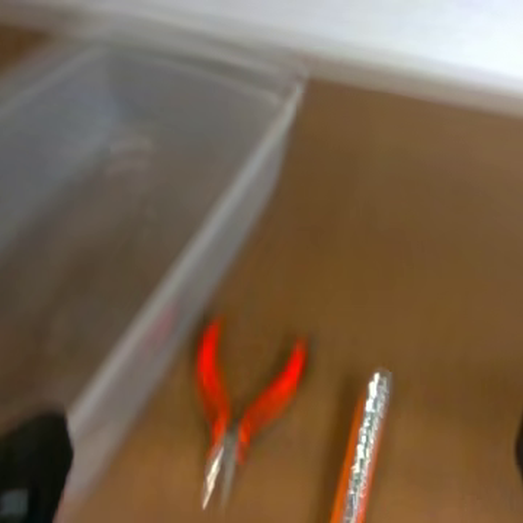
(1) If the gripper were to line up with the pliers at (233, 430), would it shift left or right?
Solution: Pretty sure it's left.
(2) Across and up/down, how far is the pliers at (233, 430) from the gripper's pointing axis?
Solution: Move 4 centimeters left and 15 centimeters down.
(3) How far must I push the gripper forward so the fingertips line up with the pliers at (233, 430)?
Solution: Something like 15 centimeters.
